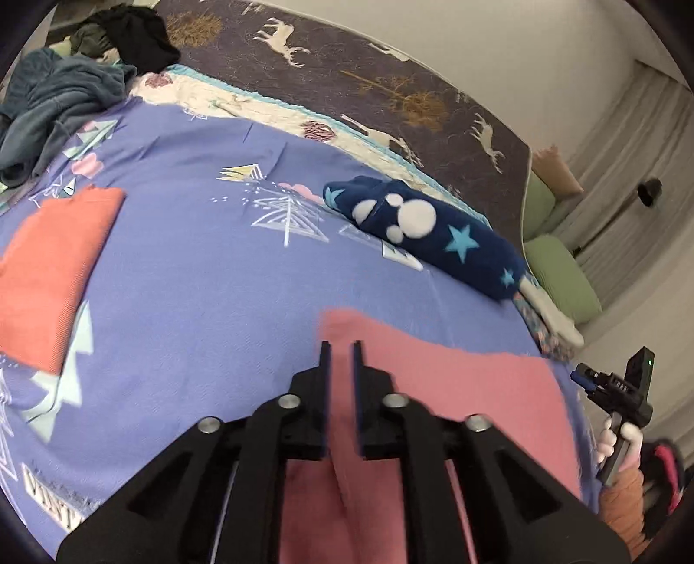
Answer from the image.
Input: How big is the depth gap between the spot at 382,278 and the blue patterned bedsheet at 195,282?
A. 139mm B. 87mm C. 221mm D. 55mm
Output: B
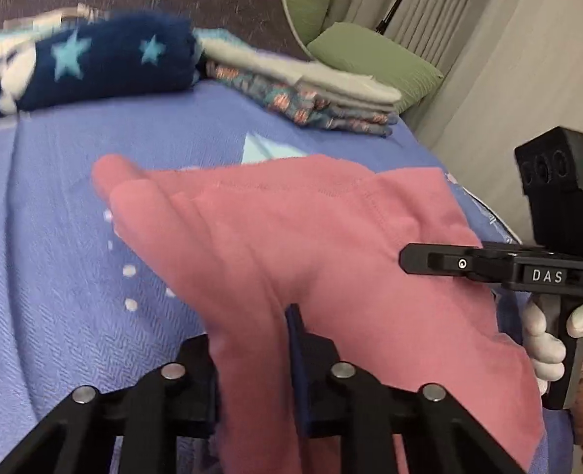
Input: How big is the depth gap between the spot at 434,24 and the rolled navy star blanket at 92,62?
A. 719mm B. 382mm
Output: A
